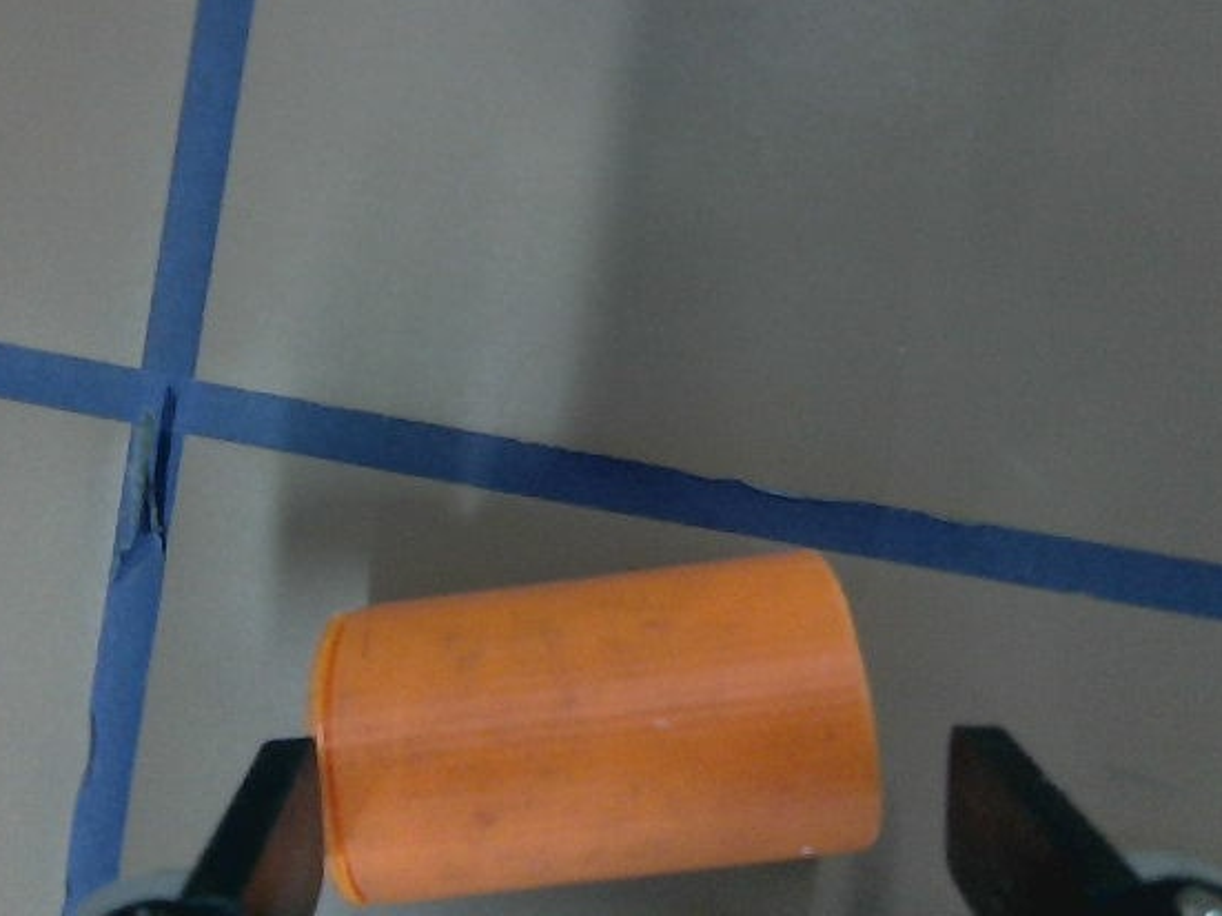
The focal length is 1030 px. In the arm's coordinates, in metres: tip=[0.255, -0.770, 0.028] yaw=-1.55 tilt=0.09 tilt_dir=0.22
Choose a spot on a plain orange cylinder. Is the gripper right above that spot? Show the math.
Plain orange cylinder: at (655, 721)
Going straight down, the gripper lands at: (624, 756)
Error right in the picture ≈ 0.003 m
Error up in the picture ≈ 0.011 m
Picture right, in the arm's axes = (cos(yaw), sin(yaw)) = (cos(-1.55), sin(-1.55)) = (0.021, -1.000)
Picture up, in the arm's axes = (-sin(yaw), cos(yaw)) = (1.000, 0.021)
Move = error right × picture right + error up × picture up = 0.003 × (0.021, -1.000) + 0.011 × (1.000, 0.021) = (0.011, -0.003) m
New position = tip + move = (0.255, -0.770) + (0.011, -0.003) = (0.266, -0.773) m
Length of the move = √(0.011² + (-0.003)²) = 0.011 m
Lined up (within 0.02 m)? 0.011 < 0.02, so yes
